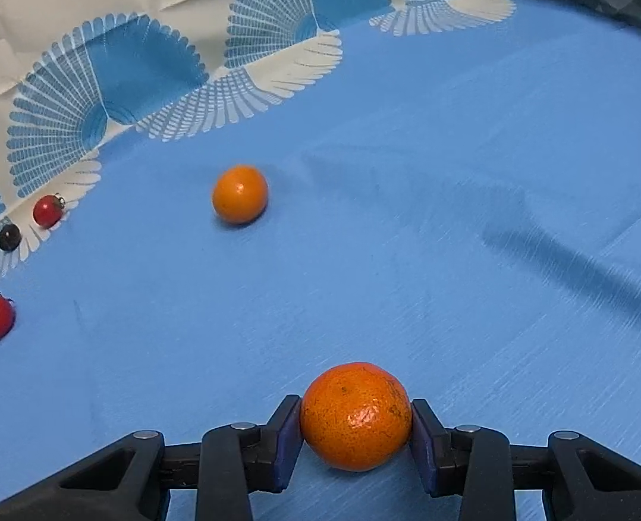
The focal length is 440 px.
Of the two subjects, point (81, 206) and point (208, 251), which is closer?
point (208, 251)

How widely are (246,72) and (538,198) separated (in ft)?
1.29

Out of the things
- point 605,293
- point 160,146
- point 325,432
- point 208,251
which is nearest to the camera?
point 325,432

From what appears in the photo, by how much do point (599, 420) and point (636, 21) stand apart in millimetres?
573

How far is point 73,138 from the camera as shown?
0.46 meters

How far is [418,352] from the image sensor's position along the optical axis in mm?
182

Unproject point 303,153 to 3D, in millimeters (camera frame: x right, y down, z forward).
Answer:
(-13, -80, 327)

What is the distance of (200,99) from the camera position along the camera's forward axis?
47.9cm

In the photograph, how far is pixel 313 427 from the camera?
0.12 metres

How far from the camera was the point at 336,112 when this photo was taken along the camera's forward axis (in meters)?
0.37

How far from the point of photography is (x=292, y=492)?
15.1 centimetres

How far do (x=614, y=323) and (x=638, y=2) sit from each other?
53.0 centimetres

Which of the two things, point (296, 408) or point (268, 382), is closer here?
point (296, 408)

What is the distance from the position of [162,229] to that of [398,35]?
363mm

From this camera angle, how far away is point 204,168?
357 mm

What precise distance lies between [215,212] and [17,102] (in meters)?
0.35

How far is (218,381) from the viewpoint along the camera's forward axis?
19.9cm

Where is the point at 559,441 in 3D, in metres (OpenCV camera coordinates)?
(0.051, 0.038, 0.080)

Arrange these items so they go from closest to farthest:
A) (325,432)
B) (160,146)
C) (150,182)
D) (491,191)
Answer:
1. (325,432)
2. (491,191)
3. (150,182)
4. (160,146)

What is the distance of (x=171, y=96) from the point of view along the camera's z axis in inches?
19.55

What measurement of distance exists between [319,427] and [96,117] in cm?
48.8

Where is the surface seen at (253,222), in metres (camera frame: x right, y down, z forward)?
(-0.043, -0.025, 0.282)
